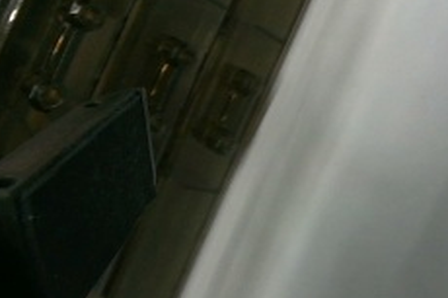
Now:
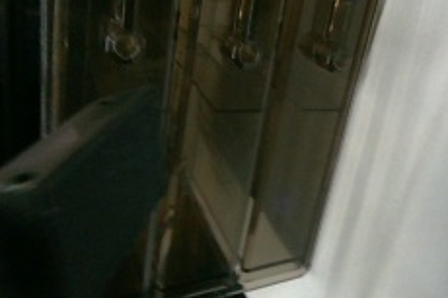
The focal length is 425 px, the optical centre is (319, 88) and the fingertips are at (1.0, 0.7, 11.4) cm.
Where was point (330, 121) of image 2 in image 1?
[204, 202]
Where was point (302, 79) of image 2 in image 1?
[189, 160]
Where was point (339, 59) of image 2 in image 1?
[228, 144]
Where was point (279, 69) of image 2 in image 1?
[172, 147]
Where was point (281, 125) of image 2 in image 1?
[159, 201]
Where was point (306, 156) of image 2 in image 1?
[176, 234]
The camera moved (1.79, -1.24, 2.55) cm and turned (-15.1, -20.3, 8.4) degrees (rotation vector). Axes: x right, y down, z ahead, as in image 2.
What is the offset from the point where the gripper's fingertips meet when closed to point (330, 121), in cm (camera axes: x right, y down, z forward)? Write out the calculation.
Same point in image 1: (204, 202)
Lens distortion: small
Without the rotation = (204, 202) rotated by (15.1, 20.3, -8.4) degrees = (368, 89)
Parallax in x = 368 - 330 = 38 px
Pixels from centre = 368 - 319 = 49 px
Depth = (focal length · move right - pixels from centre · move ahead) / parallax = (425 · 1.79 - 49 · 2.55) / 38 = (760.75 - 124.95) / 38 = 635.8 / 38 = 16.7 cm
Right of the camera = (x - centre x) · depth / focal length = (330 - 319) · 16.7 / 425 = 0.4 cm
Down from the camera = (y - centre y) · depth / focal length = (121 - 88) · 16.7 / 425 = 1.3 cm
Offset = (right, down, depth) - fingertips = (0.4, 1.3, 16.7) - (1.0, 0.7, 11.4) = (-0.6, 0.6, 5.3) cm
Would closing now pinch that exact spot? no
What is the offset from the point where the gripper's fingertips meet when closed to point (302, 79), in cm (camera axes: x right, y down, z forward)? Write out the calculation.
Same point in image 1: (189, 160)
Lens distortion: small
Without the rotation = (189, 160) rotated by (15.1, 20.3, -8.4) degrees = (347, 52)
Parallax in x = 347 - 302 = 45 px
Pixels from centre = 347 - 319 = 28 px
Depth = (focal length · move right - pixels from centre · move ahead) / parallax = (425 · 1.79 - 28 · 2.55) / 45 = (760.75 - 71.4) / 45 = 689.35 / 45 = 15.3 cm
Right of the camera = (x - centre x) · depth / focal length = (302 - 319) · 15.3 / 425 = -0.6 cm
Down from the camera = (y - centre y) · depth / focal length = (79 - 88) · 15.3 / 425 = -0.3 cm
Offset = (right, down, depth) - fingertips = (-0.6, -0.3, 15.3) - (1.0, 0.7, 11.4) = (-1.6, -1.0, 3.9) cm
Would closing now pinch that exact spot? no
